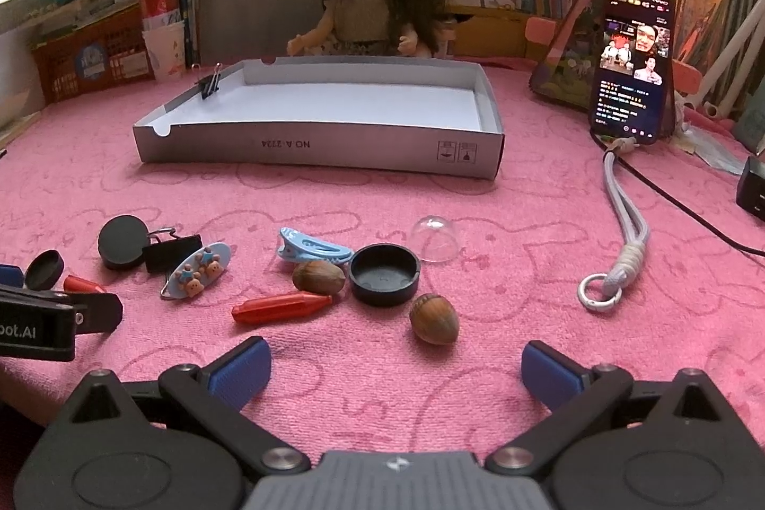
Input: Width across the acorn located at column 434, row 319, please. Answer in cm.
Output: About 2.0 cm.
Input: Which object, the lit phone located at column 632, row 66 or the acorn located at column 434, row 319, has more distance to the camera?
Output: The lit phone.
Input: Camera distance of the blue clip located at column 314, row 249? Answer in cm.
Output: About 19.2 cm.
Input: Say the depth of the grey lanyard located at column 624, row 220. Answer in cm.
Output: About 23.2 cm.
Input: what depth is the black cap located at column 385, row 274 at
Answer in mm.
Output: About 192 mm.
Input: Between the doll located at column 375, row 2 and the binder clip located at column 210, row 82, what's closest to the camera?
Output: The binder clip.
